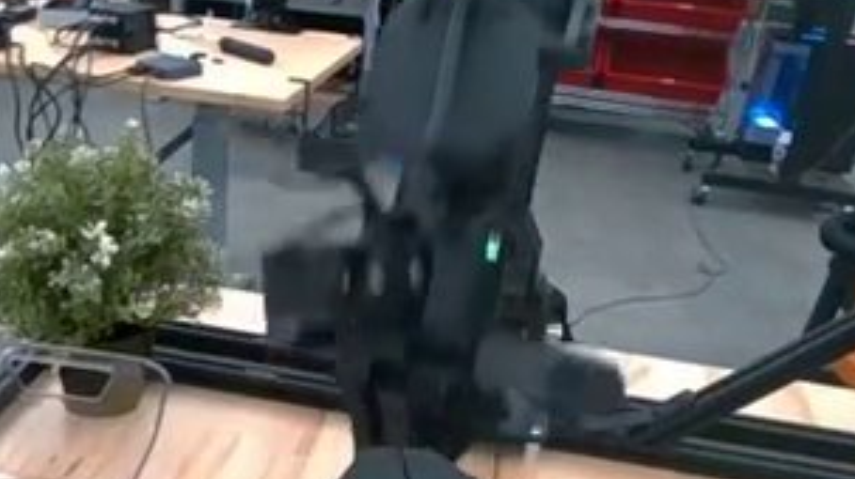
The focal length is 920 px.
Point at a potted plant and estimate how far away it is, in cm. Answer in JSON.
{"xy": [91, 263], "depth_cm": 62.1}
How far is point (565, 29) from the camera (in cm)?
36.8
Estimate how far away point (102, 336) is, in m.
0.657
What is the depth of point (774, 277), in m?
3.133
